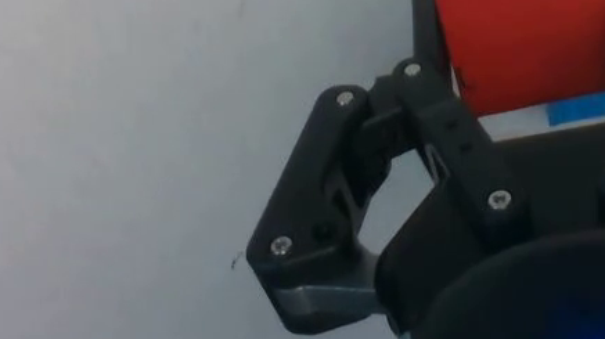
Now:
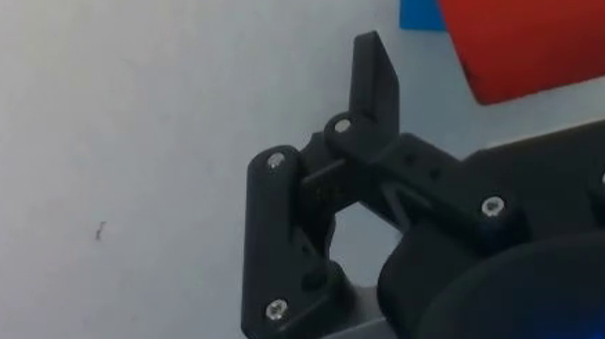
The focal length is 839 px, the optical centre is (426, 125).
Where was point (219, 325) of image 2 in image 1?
out of view
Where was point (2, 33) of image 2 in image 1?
[206, 92]
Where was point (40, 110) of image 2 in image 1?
[219, 155]
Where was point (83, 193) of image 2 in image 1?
[233, 226]
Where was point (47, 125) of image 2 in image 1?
[220, 168]
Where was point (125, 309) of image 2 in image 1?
[237, 329]
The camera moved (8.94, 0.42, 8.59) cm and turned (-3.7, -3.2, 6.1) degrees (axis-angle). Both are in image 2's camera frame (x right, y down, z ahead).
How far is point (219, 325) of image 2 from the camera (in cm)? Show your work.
Match in image 1: out of view, so can't triangulate
Depth by eye ≈ 48.0 cm
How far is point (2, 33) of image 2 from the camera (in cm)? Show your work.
Match in image 1: (206, 92)
Lens distortion: small
With the camera's turn undone = (206, 92) rotated by (3.7, 3.2, -6.1) degrees = (250, 59)
Disparity in x = 250 − 2 = 248 px
Pixels from centre = 250 − 426 = -176 px
Depth = (focal length × move right − pixels from centre × move ahead) ÷ disparity = (839 × 8.94 − (-176) × 8.59) ÷ 248 = (7500.66 − (-1511.84)) ÷ 248 = 9012.5 ÷ 248 = 36.3 cm
